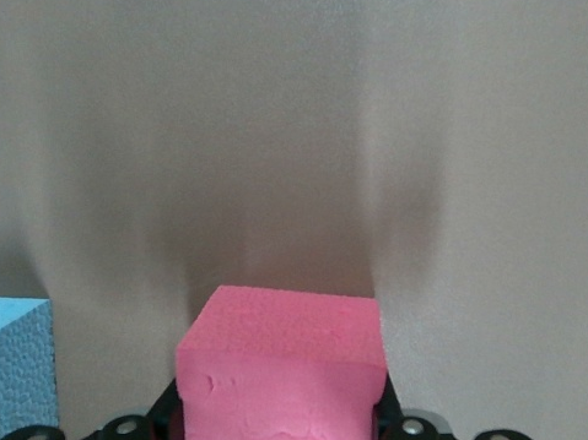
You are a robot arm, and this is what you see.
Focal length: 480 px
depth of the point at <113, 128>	17.4cm.
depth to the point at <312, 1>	16.4cm.
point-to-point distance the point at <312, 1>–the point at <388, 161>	6.1cm.
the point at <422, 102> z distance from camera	16.8cm.
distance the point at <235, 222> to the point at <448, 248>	8.0cm.
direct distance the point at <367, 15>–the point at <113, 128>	9.9cm.
